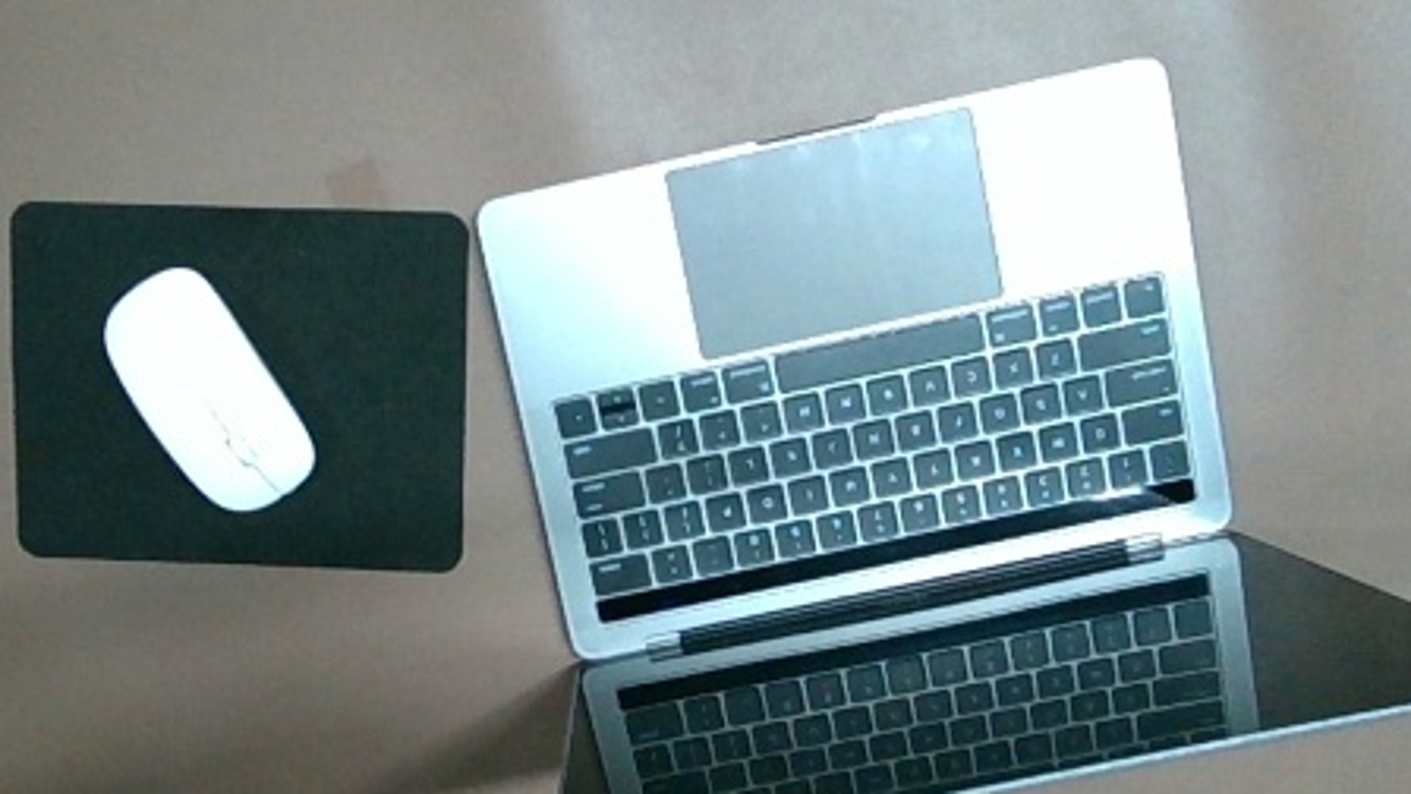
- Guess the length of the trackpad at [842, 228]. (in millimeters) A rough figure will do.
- 132 millimeters.
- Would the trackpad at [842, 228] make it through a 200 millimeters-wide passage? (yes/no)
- Yes.
